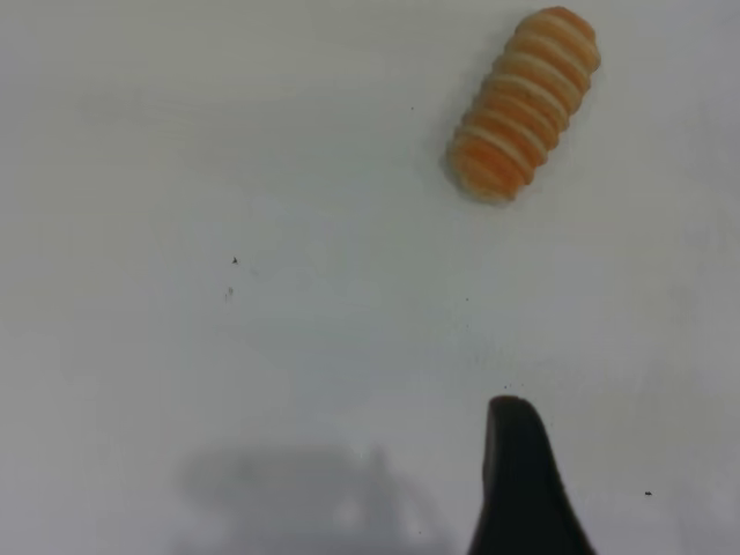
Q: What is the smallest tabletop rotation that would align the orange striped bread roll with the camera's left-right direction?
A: 60°.
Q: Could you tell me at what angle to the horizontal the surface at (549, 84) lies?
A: 15°.
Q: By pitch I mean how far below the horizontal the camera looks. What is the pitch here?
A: 74°.
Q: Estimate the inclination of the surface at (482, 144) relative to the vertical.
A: 73°.
